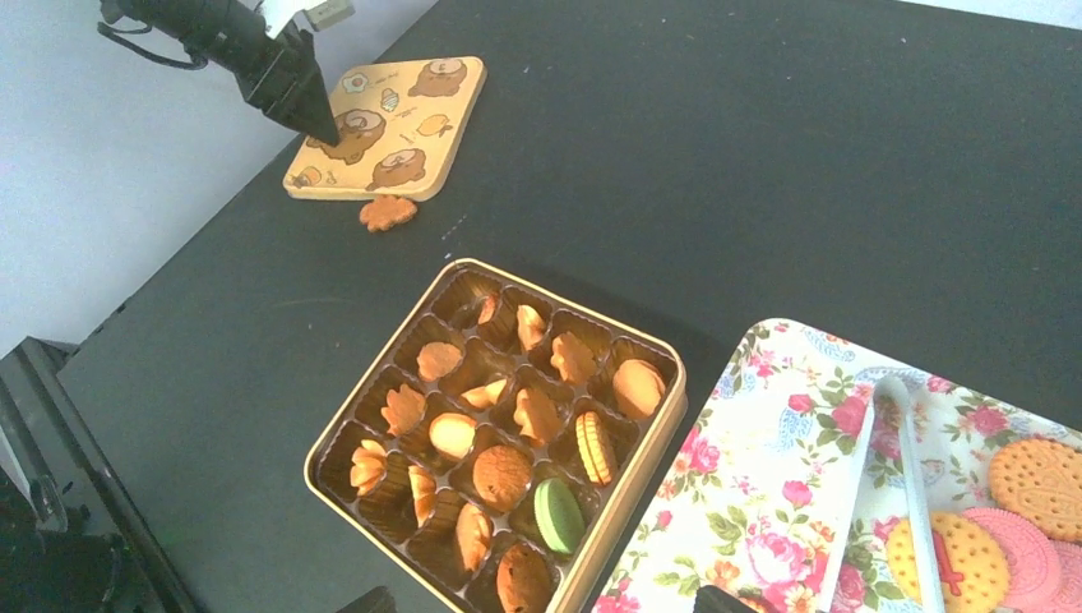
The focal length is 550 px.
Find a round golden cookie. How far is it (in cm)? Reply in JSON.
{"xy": [1035, 471], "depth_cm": 27.6}
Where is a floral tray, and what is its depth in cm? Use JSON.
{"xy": [738, 529], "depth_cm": 31.0}
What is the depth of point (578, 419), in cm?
32.1
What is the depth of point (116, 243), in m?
0.589
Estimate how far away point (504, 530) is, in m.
0.299
